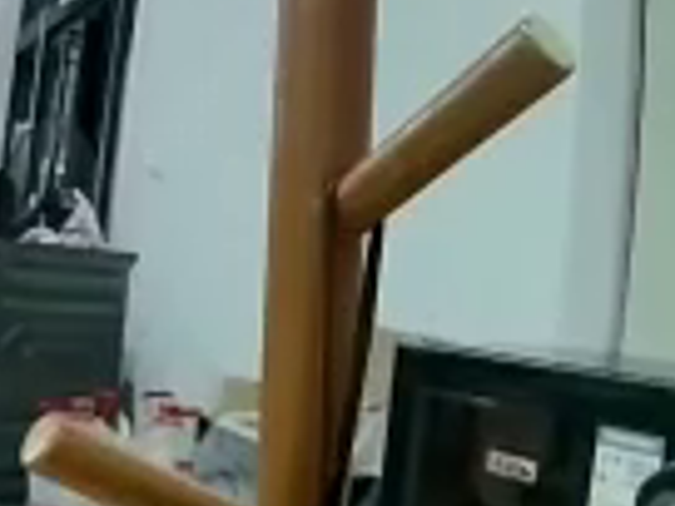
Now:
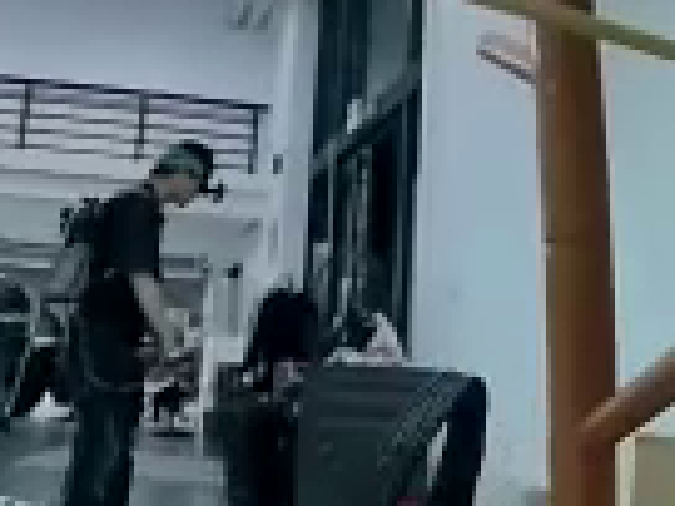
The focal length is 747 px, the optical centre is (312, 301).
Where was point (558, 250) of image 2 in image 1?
out of view
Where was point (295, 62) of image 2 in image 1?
out of view
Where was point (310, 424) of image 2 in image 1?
out of view
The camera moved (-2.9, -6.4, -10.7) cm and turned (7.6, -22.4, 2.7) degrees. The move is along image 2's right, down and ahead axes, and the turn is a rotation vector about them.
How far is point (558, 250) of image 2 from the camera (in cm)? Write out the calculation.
In image 1: out of view, so can't triangulate
Depth: about 32.2 cm
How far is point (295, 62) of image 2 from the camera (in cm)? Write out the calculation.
In image 1: out of view, so can't triangulate
Depth: about 519.3 cm
